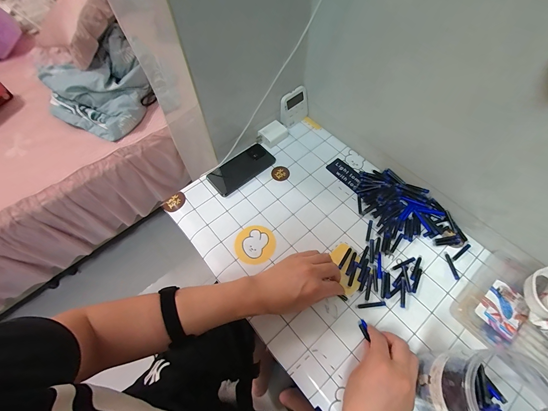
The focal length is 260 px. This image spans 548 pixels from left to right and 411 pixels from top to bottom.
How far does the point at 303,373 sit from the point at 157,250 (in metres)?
1.089

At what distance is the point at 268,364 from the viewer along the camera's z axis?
0.940 m

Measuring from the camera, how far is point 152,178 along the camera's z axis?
106.0cm

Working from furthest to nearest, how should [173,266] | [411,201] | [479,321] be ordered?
1. [173,266]
2. [411,201]
3. [479,321]

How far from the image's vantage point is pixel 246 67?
55.2 centimetres

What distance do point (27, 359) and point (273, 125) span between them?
0.554 m

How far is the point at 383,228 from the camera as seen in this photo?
0.514 metres

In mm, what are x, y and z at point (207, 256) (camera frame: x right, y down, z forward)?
(-126, 97, 495)

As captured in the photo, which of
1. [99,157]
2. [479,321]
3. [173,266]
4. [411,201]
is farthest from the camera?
[173,266]

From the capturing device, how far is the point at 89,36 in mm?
900

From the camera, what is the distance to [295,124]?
66.0 cm

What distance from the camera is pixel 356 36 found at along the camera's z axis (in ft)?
1.553

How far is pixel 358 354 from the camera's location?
413mm

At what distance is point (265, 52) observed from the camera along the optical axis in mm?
535

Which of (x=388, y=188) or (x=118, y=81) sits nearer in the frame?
(x=388, y=188)

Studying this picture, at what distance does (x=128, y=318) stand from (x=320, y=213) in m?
0.373

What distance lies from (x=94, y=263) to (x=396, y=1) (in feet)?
4.914

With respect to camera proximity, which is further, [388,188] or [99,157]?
[99,157]

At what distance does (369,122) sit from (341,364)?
0.473 metres

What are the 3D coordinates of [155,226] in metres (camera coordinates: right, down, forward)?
(-0.601, 0.107, 1.329)

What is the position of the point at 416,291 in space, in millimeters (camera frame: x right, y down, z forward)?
(250, 151, 457)

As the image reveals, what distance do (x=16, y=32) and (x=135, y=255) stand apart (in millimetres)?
1176
